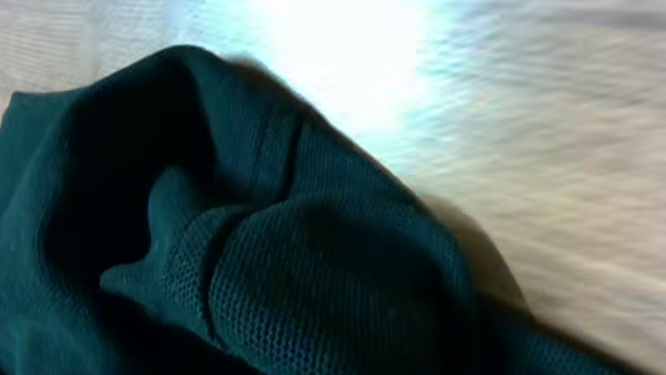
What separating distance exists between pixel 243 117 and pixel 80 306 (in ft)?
0.179

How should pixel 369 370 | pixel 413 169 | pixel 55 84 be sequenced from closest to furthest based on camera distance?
pixel 369 370 < pixel 413 169 < pixel 55 84

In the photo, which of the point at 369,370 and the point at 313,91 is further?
the point at 313,91

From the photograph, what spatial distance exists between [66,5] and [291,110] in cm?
10.5

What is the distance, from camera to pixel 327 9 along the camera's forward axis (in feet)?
0.295

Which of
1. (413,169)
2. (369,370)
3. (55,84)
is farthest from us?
(55,84)

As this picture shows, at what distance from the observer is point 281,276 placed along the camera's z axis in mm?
68

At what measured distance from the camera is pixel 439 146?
0.082 metres

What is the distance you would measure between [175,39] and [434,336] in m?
0.100

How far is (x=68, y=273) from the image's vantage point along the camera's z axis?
0.306 feet

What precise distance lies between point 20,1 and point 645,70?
198 mm

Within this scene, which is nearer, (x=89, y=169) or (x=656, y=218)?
(x=656, y=218)

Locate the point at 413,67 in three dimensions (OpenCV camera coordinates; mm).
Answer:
(16, -23, 82)

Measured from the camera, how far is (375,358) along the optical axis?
0.213 ft

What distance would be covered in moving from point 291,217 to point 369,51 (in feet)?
0.124

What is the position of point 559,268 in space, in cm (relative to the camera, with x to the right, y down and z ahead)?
(4.0, 1.4, 7.5)

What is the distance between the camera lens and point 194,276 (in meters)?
0.070

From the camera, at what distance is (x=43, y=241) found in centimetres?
9.2

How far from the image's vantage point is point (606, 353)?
0.241 feet

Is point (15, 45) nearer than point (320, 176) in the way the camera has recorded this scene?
No

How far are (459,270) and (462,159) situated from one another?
21mm

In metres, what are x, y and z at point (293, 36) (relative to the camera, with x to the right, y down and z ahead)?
(-0.009, -0.034, 0.096)

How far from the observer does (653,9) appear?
6.2 cm
